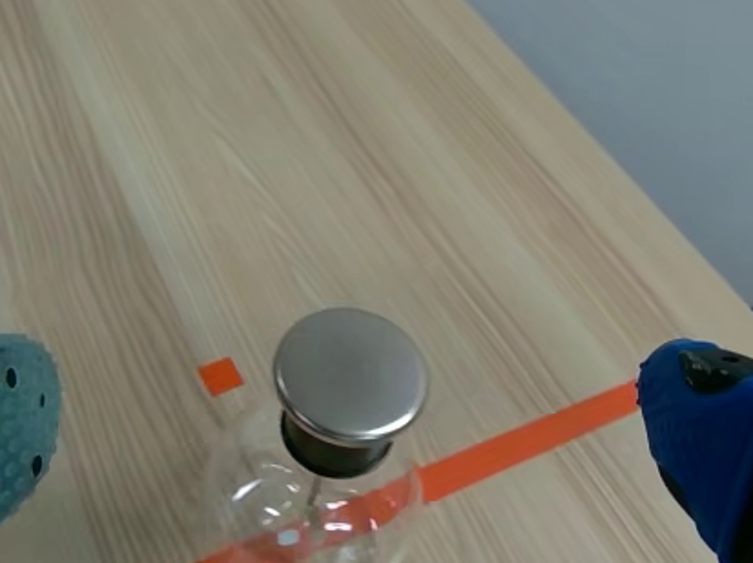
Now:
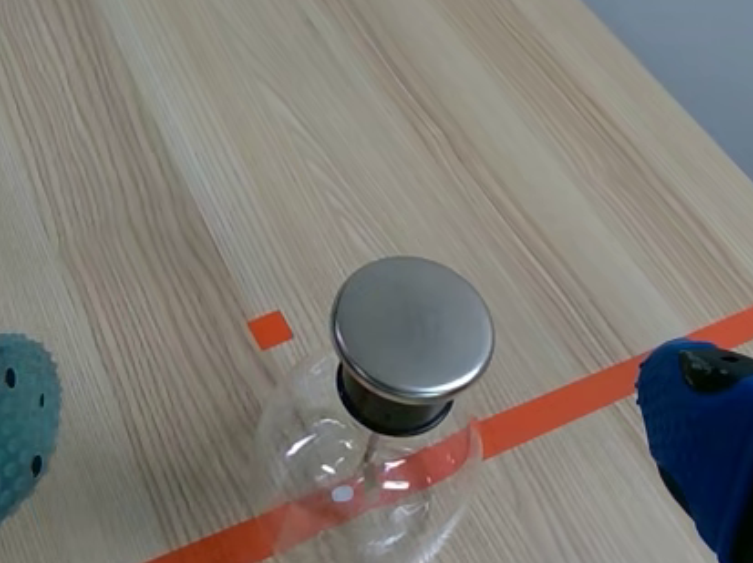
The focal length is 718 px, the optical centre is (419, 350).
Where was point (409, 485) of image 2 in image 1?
[352, 527]
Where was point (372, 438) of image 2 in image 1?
[316, 481]
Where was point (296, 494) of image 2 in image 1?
[241, 537]
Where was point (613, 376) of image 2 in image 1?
[554, 422]
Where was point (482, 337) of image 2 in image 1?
[416, 383]
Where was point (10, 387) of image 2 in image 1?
on the gripper
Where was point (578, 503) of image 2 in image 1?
[519, 546]
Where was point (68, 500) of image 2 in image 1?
[11, 544]
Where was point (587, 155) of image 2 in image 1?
[532, 212]
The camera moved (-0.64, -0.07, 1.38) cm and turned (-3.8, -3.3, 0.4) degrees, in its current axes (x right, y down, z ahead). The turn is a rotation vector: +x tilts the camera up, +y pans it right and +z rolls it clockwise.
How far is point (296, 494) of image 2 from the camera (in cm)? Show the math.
Same point in image 1: (241, 537)
Lens distortion: small
Without the rotation = (241, 537) rotated by (3.8, 3.3, -0.4) degrees = (288, 486)
Parallax in x = 288 - 296 = -8 px, too small to triangulate
Depth: about 32.8 cm
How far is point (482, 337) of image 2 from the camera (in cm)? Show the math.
Same point in image 1: (416, 383)
Lens distortion: small
Without the rotation = (416, 383) rotated by (3.8, 3.3, -0.4) degrees = (457, 335)
Parallax in x = 457 - 482 = -25 px
Pixels from centre = 457 - 419 = 38 px
Depth = (focal length * move right - pixels from centre * move ahead) / parallax = (718 * (-0.64) - 38 * 1.38) / (-25) = (-459.52 - 52.44) / (-25) = -511.96 / (-25) = 20.5 cm
